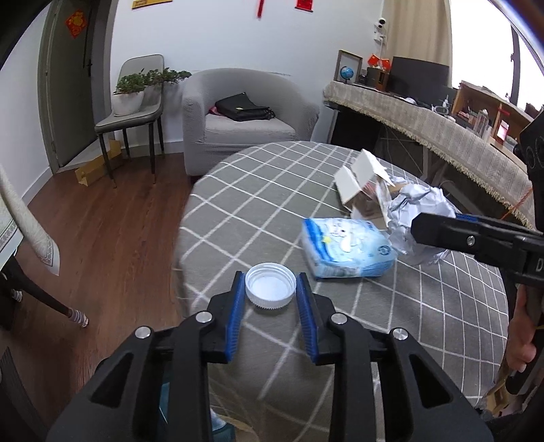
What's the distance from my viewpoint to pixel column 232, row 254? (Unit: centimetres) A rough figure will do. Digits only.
16
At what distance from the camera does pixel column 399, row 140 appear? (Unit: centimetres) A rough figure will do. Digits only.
130
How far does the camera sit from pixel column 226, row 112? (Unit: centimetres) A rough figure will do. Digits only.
108
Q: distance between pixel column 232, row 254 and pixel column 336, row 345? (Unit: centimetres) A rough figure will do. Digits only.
11
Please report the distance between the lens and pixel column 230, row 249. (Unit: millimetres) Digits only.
163
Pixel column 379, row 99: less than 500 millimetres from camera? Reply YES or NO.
NO
